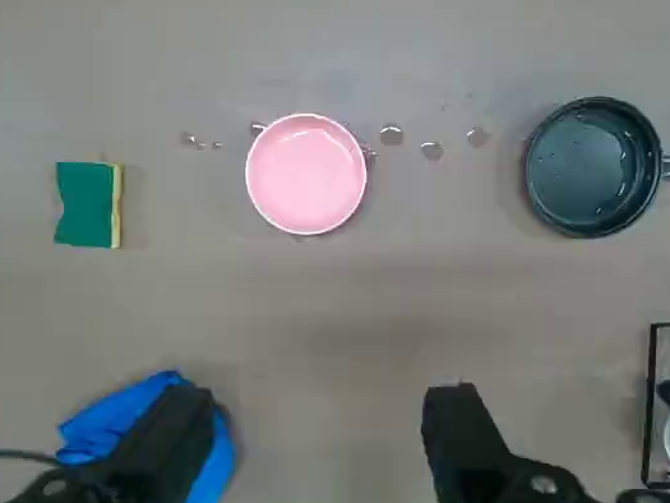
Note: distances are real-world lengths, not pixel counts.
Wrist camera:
**Distance between the spot at 596,359 and the spot at 624,55 please**
~379 millimetres

**Any idea how far the spot at 78,58 is from the spot at 114,384?**
~418 millimetres

**Need depth of the spot at 10,402 from the camera.**
~683 millimetres

